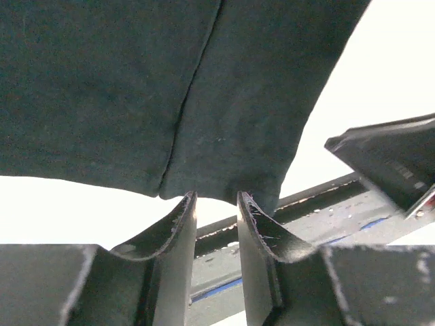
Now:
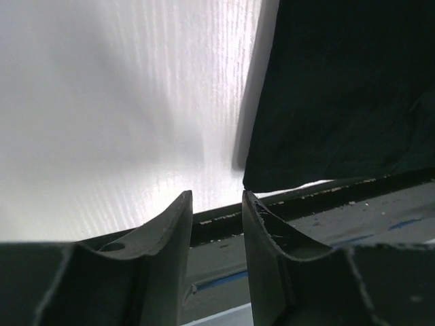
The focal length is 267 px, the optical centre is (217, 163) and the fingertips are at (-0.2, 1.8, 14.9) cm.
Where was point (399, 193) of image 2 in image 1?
[359, 197]
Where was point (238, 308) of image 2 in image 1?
[234, 316]
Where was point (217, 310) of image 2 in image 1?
[214, 319]
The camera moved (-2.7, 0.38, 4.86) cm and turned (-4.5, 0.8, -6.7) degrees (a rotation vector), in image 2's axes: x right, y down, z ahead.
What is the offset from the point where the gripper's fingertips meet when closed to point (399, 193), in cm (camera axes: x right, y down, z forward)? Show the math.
In image 1: (359, 197)
Lens distortion: small
With the camera's turn undone = (359, 197) rotated by (4.5, -0.8, 6.7) degrees = (349, 192)
Shift in x = 349 - 399 = -50 px
Pixels from centre = 349 - 217 = 132 px
Depth = (focal length * move right - pixels from centre * move ahead) / shift = (267 * (-2.7) - 132 * 4.86) / (-50) = (-720.9 - 641.52) / (-50) = -1362.42 / (-50) = 27.2 cm
Right of the camera ≈ 19.0 cm
Down from the camera ≈ 3.2 cm
From the fingertips = (right, down, depth) - fingertips = (19.0, 3.2, 27.2) - (-0.2, 1.8, 14.9) = (19.2, 1.4, 12.3) cm
Between the fingers? no
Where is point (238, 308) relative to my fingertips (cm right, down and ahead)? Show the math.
In image 1: (234, 316)
Lens distortion: small
With the camera's turn undone = (234, 316) rotated by (4.5, -0.8, 6.7) degrees = (214, 290)
Shift in x = 214 - 238 = -24 px
Pixels from centre = 214 - 217 = -3 px
Depth = (focal length * move right - pixels from centre * move ahead) / shift = (267 * (-2.7) - (-3) * 4.86) / (-24) = (-720.9 - (-14.58)) / (-24) = -706.32 / (-24) = 29.4 cm
Right of the camera ≈ 2.3 cm
Down from the camera ≈ 16.2 cm
From the fingertips = (right, down, depth) - fingertips = (2.3, 16.2, 29.4) - (-0.2, 1.8, 14.9) = (2.5, 14.4, 14.5) cm
Between the fingers? no
